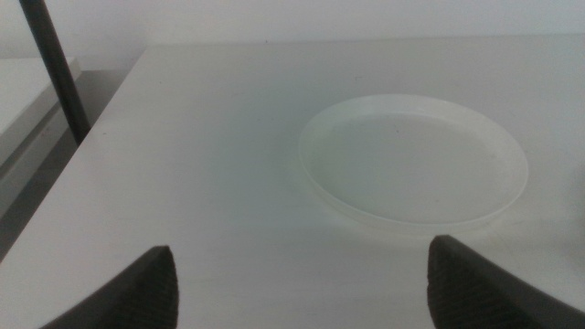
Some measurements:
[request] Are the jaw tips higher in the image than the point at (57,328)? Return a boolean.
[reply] True.
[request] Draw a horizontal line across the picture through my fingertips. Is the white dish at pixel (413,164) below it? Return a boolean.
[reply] False.
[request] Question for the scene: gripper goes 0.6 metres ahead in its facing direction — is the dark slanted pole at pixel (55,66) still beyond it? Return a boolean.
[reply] False
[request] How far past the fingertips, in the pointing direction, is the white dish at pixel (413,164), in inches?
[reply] Looks like 10 inches.
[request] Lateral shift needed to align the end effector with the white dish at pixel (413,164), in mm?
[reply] 104 millimetres to the right.
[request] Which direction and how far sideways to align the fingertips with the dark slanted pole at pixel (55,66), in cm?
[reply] Looks like 22 centimetres to the left.
